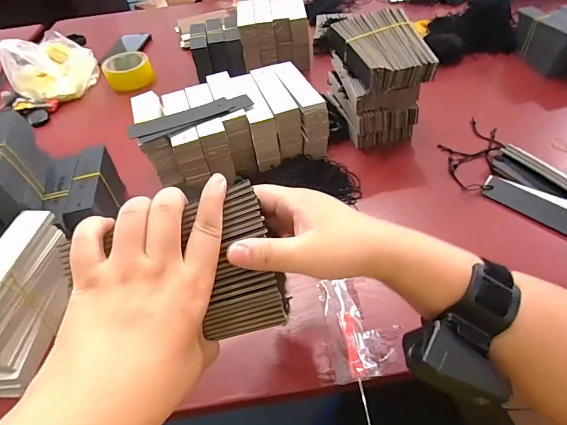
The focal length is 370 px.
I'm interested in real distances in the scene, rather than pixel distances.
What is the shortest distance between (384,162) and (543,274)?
25.1 centimetres

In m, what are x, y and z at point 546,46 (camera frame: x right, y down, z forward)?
(0.502, -0.318, 0.676)

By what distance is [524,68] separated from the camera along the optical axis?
0.717 meters

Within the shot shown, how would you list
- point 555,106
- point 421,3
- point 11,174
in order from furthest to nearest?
point 421,3 > point 555,106 > point 11,174

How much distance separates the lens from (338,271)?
247 millimetres

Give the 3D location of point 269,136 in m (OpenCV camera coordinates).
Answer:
(-0.018, -0.103, 0.498)

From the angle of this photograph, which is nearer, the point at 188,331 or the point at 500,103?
the point at 188,331

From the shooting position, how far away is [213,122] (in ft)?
1.563

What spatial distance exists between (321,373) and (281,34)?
62.9 centimetres

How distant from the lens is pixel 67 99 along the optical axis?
78.5 cm

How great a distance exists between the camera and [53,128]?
768mm

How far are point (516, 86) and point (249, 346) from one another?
0.716 metres

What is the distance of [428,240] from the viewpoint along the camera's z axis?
262 millimetres

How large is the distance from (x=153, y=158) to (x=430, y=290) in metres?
0.365

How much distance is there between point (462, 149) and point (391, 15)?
235mm

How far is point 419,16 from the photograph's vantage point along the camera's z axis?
1.010 metres

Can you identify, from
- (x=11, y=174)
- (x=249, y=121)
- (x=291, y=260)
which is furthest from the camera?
(x=249, y=121)

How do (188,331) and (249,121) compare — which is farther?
(249,121)

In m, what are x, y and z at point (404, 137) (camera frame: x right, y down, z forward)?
(0.193, -0.120, 0.578)

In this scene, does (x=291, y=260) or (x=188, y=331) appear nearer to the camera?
(x=188, y=331)

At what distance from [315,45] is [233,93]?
1.321 feet

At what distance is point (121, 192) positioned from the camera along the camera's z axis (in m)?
0.565

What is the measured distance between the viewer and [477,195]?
48.7 centimetres
